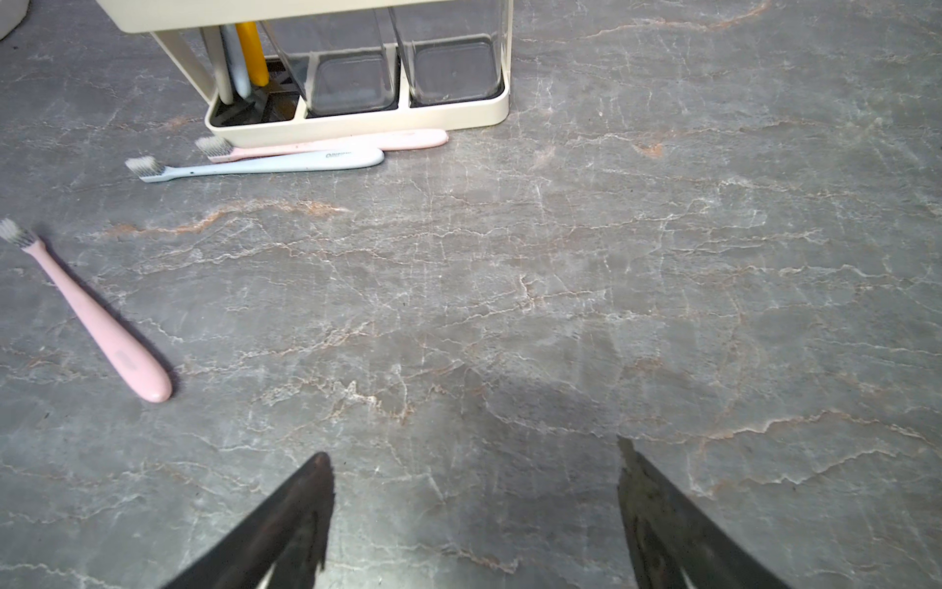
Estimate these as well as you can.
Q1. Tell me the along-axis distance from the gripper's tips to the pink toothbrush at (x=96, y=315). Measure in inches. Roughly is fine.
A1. 4 inches

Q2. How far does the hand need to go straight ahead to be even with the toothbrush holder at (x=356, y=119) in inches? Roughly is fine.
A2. 8 inches

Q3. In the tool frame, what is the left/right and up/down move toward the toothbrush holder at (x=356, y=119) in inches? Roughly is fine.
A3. left by 3 inches, up by 3 inches

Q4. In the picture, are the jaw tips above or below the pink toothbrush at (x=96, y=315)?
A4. below

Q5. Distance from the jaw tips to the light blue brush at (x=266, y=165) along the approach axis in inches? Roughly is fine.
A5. 8 inches

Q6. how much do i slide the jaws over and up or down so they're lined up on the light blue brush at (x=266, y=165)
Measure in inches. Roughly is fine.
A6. left by 6 inches, up by 2 inches

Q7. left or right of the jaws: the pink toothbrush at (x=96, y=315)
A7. left

